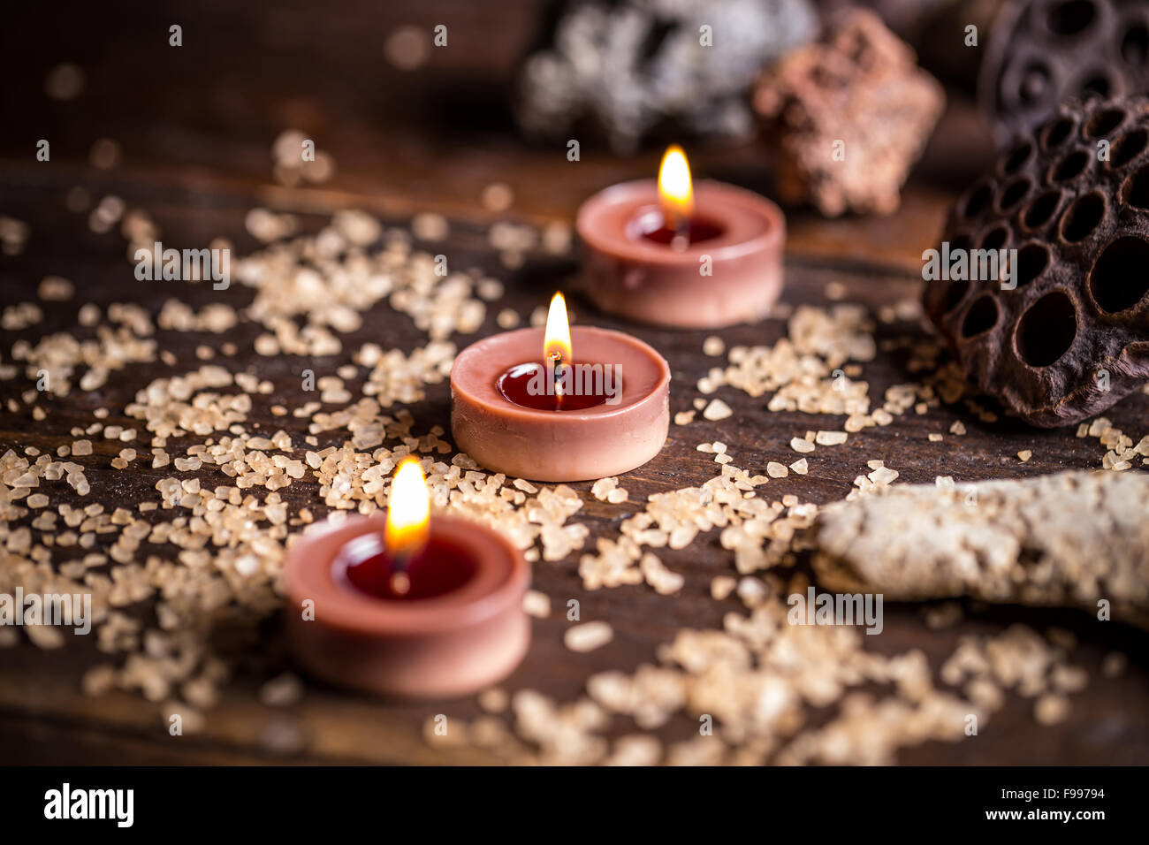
How much distance separates the camera from the seed pod hole at pixel <1046, 330> (cm)? Roughly is fine. Number only.
32
How much distance separates the camera from the burning tea light candle at pixel <408, 600> (cm)? Roughly is fine. Number only.
26
How much distance separates the camera from the candle flame at pixel <407, 517> (cm)? Roughly is fine. Number only.
26
